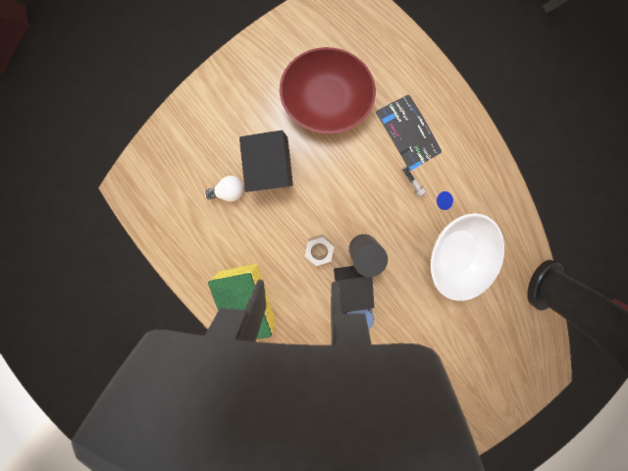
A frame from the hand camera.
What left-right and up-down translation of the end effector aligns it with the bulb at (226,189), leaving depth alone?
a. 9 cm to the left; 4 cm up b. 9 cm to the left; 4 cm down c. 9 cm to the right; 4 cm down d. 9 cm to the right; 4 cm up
a

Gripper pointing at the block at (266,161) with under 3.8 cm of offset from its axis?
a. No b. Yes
a

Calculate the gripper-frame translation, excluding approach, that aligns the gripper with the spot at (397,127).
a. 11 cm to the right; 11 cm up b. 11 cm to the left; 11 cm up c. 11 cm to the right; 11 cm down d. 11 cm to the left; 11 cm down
a

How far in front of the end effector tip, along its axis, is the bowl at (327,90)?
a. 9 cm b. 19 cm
b

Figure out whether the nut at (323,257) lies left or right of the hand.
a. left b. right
b

